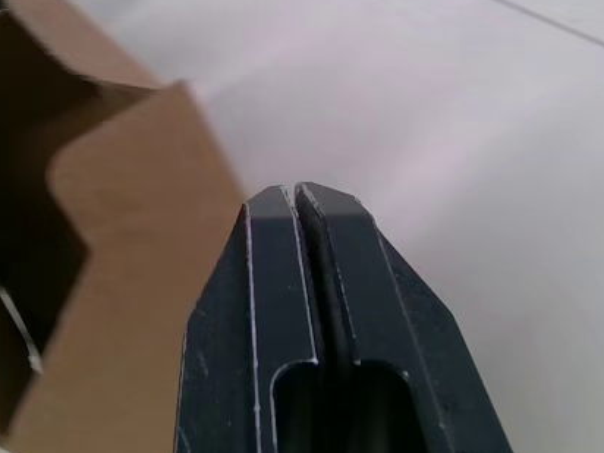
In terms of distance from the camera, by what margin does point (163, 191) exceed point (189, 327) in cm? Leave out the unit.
2.8
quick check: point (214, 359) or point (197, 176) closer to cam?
point (214, 359)
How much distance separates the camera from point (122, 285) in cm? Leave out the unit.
9.4
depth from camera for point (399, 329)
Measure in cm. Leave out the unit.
6.4
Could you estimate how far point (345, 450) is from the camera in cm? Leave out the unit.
6.5
